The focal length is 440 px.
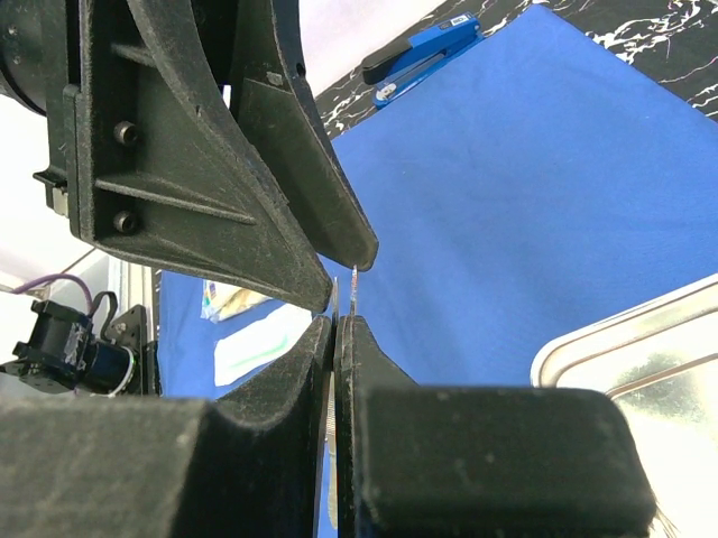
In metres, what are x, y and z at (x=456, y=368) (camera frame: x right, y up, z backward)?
(0.078, -0.077, -0.358)

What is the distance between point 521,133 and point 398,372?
16.02 inches

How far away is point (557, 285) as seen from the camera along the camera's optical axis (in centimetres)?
35.1

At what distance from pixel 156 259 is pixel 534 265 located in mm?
308

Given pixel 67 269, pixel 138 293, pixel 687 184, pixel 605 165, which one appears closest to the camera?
pixel 687 184

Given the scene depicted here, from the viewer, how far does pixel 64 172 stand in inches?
5.51

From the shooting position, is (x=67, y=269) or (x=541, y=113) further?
(x=67, y=269)

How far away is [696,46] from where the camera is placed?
0.396m

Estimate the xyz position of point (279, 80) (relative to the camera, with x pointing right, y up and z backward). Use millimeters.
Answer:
(-28, 68, -154)

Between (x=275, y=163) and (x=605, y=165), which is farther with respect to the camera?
(x=605, y=165)

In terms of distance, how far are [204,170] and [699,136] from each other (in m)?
0.396

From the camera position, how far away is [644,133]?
0.374 meters

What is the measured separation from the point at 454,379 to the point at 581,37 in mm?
381

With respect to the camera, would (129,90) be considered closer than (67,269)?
Yes

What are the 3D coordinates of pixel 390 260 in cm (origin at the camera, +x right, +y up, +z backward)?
(3.1, 1.3, -43.9)

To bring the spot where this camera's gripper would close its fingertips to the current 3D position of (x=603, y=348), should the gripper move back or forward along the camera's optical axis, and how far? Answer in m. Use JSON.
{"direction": "forward", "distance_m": 0.149}

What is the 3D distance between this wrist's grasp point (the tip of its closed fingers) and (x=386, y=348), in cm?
25.4

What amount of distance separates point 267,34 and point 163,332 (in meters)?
0.493

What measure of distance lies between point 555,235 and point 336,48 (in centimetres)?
44.6

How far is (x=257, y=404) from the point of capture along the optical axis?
0.073m

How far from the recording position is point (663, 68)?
399 mm

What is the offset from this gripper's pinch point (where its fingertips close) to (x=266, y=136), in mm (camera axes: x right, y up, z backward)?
(-26, 66, -10)

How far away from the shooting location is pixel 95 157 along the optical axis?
129mm

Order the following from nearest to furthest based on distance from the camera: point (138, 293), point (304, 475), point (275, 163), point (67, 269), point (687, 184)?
point (304, 475), point (275, 163), point (687, 184), point (138, 293), point (67, 269)

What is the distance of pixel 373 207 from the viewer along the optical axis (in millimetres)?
483

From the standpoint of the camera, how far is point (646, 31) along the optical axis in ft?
1.404

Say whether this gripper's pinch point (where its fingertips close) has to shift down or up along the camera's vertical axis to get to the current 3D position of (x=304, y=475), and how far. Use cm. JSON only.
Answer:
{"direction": "down", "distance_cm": 2.3}
